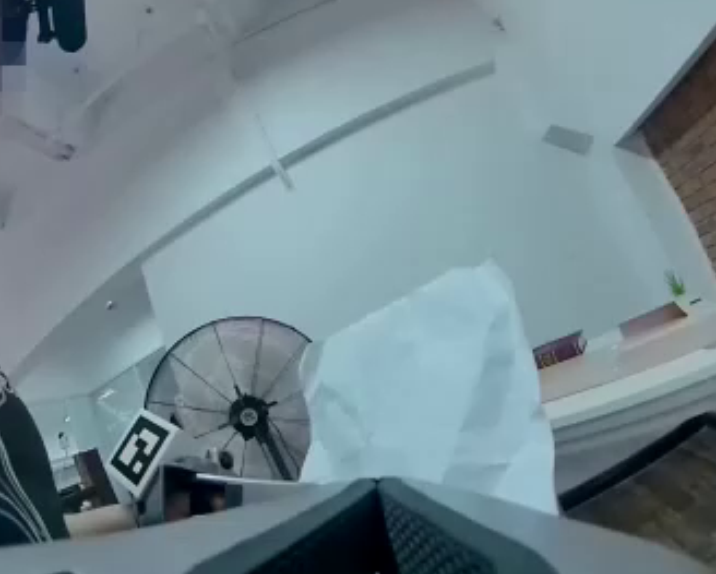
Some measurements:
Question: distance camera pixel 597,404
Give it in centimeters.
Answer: 51.7 cm

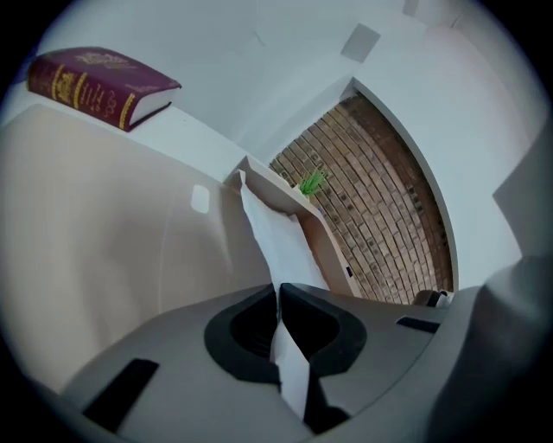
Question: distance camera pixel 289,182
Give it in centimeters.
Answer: 85.9 cm

